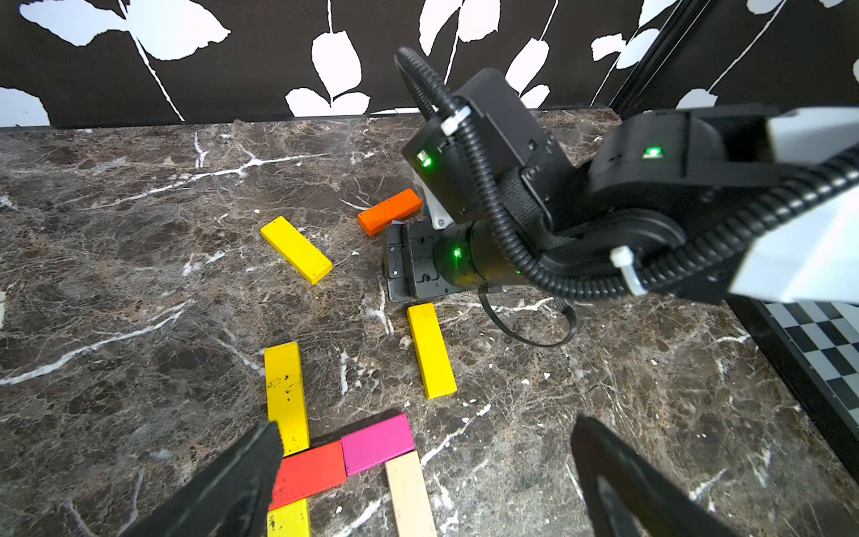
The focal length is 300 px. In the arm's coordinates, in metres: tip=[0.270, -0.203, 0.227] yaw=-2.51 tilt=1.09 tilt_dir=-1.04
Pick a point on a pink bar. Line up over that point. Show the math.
Pink bar: at (377, 441)
Spot straight below the gripper: (379, 467)
Offset right in the image ≈ -0.003 m
Offset up in the image ≈ 0.018 m
Image right, in the arm's axes = (cos(yaw), sin(yaw)) = (cos(-2.51), sin(-2.51)) = (-0.807, -0.590)
Image up, in the arm's axes = (-sin(yaw), cos(yaw)) = (0.590, -0.807)
Move = offset right * image right + offset up * image up = -0.003 * (-0.807, -0.590) + 0.018 * (0.590, -0.807) = (0.013, -0.013) m
New position = tip + move = (0.270, -0.203) + (0.013, -0.013) = (0.283, -0.216) m
Length of the move = sqrt(0.013^2 + (-0.013)^2) = 0.018 m
Already lined up (within 0.02 m)? 0.018 < 0.02, so yes
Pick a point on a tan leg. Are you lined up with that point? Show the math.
Tan leg: at (408, 492)
Spot straight below the gripper: (379, 467)
Offset right in the image ≈ 0.025 m
Offset up in the image ≈ -0.016 m
Image right, in the arm's axes = (cos(yaw), sin(yaw)) = (cos(-2.51), sin(-2.51)) = (-0.807, -0.590)
Image up, in the arm's axes = (-sin(yaw), cos(yaw)) = (0.590, -0.807)
Move = offset right * image right + offset up * image up = 0.025 * (-0.807, -0.590) + (-0.016) * (0.590, -0.807) = (-0.030, -0.002) m
New position = tip + move = (0.270, -0.203) + (-0.030, -0.002) = (0.240, -0.205) m
Length of the move = sqrt((-0.030)^2 + (-0.002)^2) = 0.030 m
Lined up (within 0.02 m)? 0.030 >= 0.02, so no
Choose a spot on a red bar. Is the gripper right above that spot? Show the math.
Red bar: at (309, 472)
Spot straight below the gripper: (379, 467)
Offset right in the image ≈ -0.056 m
Offset up in the image ≈ -0.004 m
Image right, in the arm's axes = (cos(yaw), sin(yaw)) = (cos(-2.51), sin(-2.51)) = (-0.807, -0.590)
Image up, in the arm's axes = (-sin(yaw), cos(yaw)) = (0.590, -0.807)
Move = offset right * image right + offset up * image up = -0.056 * (-0.807, -0.590) + (-0.004) * (0.590, -0.807) = (0.043, 0.036) m
New position = tip + move = (0.270, -0.203) + (0.043, 0.036) = (0.313, -0.167) m
Length of the move = sqrt(0.043^2 + 0.036^2) = 0.056 m
Lined up (within 0.02 m)? 0.056 >= 0.02, so no
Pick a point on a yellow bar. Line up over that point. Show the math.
Yellow bar: at (286, 395)
Spot straight below the gripper: (379, 467)
Offset right in the image ≈ -0.087 m
Offset up in the image ≈ 0.050 m
Image right, in the arm's axes = (cos(yaw), sin(yaw)) = (cos(-2.51), sin(-2.51)) = (-0.807, -0.590)
Image up, in the arm's axes = (-sin(yaw), cos(yaw)) = (0.590, -0.807)
Move = offset right * image right + offset up * image up = -0.087 * (-0.807, -0.590) + 0.050 * (0.590, -0.807) = (0.100, 0.011) m
New position = tip + move = (0.270, -0.203) + (0.100, 0.011) = (0.370, -0.192) m
Length of the move = sqrt(0.100^2 + 0.011^2) = 0.101 m
Already lined up (within 0.02 m)? 0.101 >= 0.02, so no
